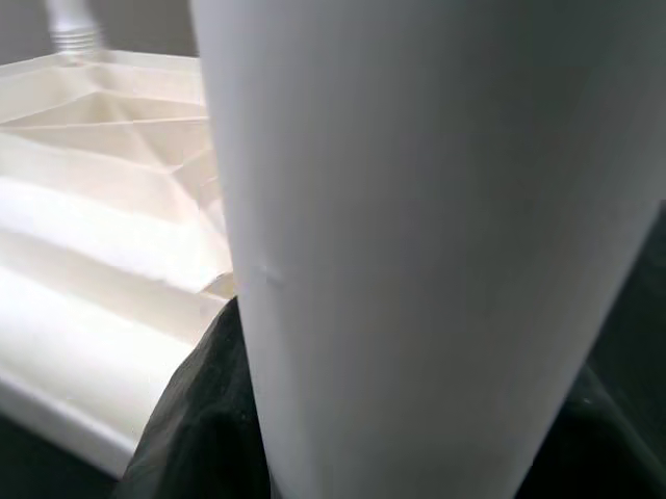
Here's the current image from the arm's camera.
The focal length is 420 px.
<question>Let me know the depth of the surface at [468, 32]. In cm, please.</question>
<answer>Approximately 4.2 cm.</answer>
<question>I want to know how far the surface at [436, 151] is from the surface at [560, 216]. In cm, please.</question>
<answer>~1.9 cm</answer>
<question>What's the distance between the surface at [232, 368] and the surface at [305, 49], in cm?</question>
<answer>4.5 cm or so.</answer>
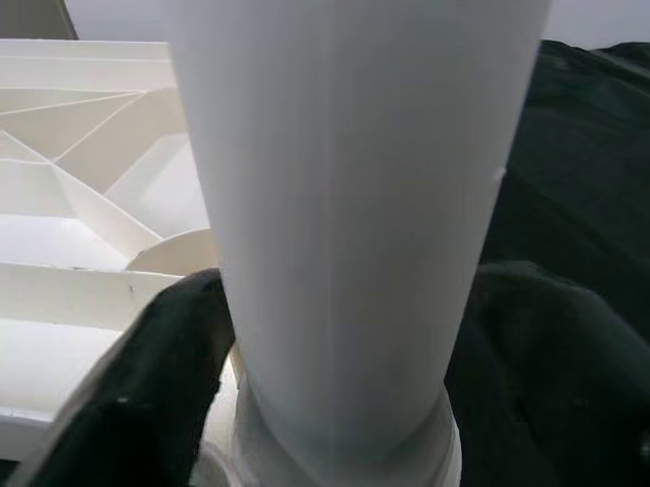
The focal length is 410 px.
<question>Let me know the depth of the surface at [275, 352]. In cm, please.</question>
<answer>Approximately 6.1 cm.</answer>
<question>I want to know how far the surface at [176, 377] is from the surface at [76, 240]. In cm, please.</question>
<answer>~19.1 cm</answer>
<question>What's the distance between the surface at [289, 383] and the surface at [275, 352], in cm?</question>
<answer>0.6 cm or so.</answer>
